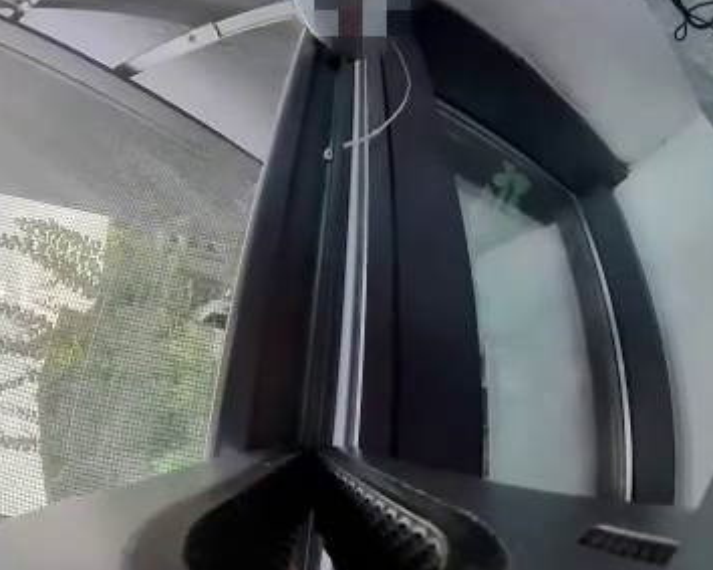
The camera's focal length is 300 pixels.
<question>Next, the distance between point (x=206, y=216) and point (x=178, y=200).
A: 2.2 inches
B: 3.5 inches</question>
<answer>A: 2.2 inches</answer>
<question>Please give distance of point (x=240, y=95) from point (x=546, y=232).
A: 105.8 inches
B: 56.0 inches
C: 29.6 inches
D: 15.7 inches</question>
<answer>C: 29.6 inches</answer>
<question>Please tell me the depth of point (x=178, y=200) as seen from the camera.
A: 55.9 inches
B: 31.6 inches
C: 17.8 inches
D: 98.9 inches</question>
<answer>C: 17.8 inches</answer>
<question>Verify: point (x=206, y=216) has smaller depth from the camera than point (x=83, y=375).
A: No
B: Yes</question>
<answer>A: No</answer>
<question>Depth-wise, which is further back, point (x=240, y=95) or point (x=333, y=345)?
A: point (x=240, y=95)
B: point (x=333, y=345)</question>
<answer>A: point (x=240, y=95)</answer>
